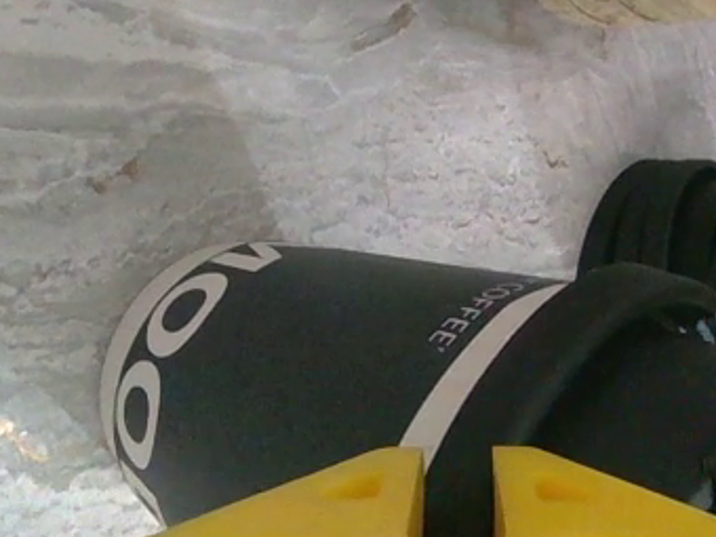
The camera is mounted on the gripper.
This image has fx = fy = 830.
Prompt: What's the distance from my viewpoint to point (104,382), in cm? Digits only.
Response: 18.2

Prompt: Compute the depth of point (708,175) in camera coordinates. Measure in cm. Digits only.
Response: 29.4

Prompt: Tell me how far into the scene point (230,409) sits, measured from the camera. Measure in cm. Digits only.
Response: 14.2

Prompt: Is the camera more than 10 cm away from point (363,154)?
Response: Yes.

